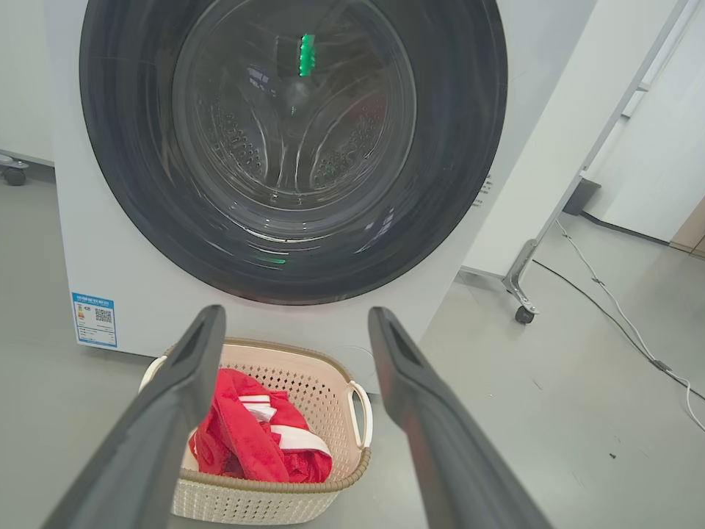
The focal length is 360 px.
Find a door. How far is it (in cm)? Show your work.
Position in the image: (141, 184)
Opposite edges: (94, 152), (494, 152)
Size in pixels = 494 - 94 = 400 px
Real size ≈ 47.7 cm
Depth = focal length · real size / size in pixels = 360 · 47.7 / 400 = 42.9 cm
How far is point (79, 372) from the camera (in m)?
0.612
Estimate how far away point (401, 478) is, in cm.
60.1
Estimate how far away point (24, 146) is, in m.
1.048
